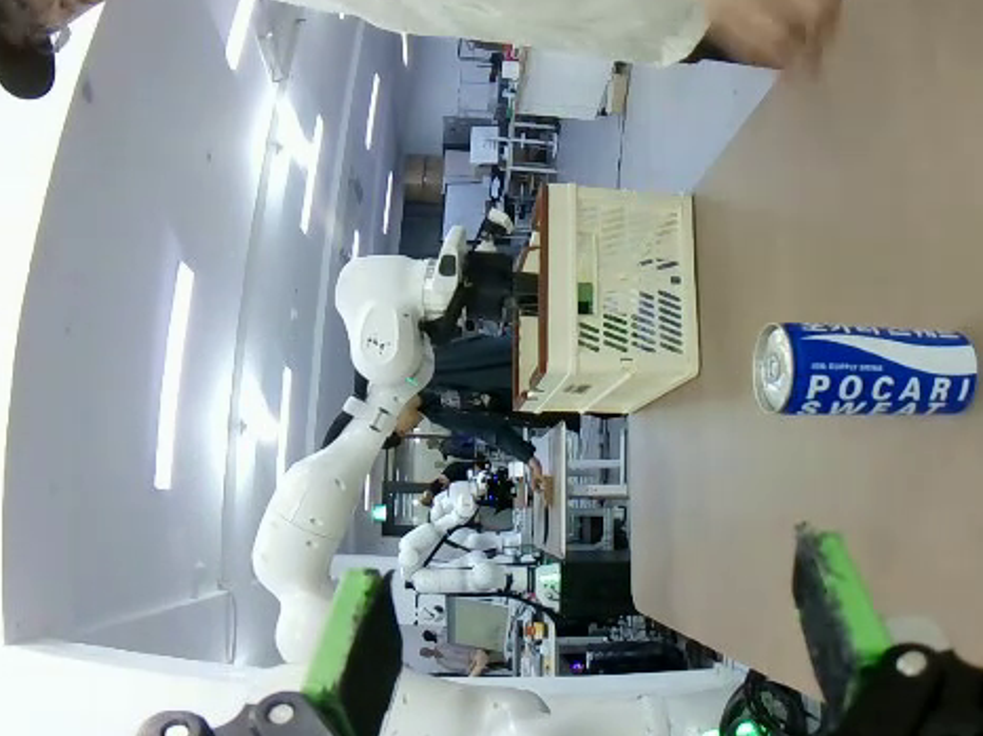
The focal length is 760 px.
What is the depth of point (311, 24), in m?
4.116
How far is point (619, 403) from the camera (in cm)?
114.4
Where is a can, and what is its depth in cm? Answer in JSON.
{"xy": [811, 370], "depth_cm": 40.8}
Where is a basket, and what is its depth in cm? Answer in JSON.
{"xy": [610, 340], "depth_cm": 94.1}
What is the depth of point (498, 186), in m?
4.811
